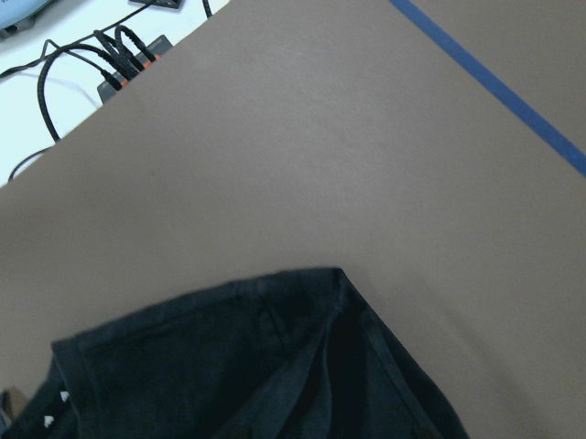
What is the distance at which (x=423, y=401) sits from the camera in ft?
0.736

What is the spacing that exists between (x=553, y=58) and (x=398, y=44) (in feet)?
0.319

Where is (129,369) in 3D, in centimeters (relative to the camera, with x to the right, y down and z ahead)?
(-10.6, 9.8, 27.2)

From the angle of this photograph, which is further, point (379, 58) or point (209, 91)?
point (209, 91)

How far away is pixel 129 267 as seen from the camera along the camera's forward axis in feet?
0.965

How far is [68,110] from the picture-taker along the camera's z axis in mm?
480

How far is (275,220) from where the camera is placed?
0.280m

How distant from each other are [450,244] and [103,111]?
0.912 ft

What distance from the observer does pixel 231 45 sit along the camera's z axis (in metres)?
0.325

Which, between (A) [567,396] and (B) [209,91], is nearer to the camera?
(A) [567,396]

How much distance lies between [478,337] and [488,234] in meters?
0.059

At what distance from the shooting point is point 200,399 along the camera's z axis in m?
0.259

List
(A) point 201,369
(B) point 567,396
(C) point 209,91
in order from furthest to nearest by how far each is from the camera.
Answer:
1. (C) point 209,91
2. (A) point 201,369
3. (B) point 567,396

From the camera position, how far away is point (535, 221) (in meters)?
0.245

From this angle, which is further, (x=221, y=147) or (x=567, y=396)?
(x=221, y=147)

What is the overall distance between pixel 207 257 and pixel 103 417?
0.391ft

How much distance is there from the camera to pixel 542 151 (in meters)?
0.254

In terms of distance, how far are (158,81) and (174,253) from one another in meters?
0.140

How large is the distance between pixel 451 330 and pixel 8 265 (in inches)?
12.40

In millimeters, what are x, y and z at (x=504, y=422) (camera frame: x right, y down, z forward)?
(112, 108, 224)

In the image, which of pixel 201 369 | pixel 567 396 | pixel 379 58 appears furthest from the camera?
pixel 379 58

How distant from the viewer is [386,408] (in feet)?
0.744

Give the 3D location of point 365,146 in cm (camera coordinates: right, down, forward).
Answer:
(4.7, -4.7, 28.0)
